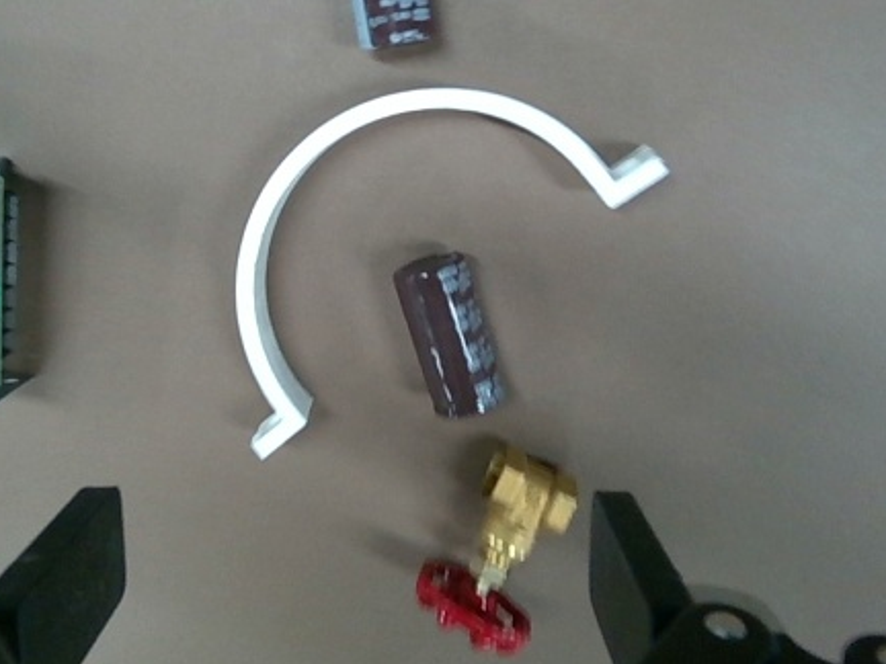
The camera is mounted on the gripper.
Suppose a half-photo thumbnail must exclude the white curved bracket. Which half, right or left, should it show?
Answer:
left
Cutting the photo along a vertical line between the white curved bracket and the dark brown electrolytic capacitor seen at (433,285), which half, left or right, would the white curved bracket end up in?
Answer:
right
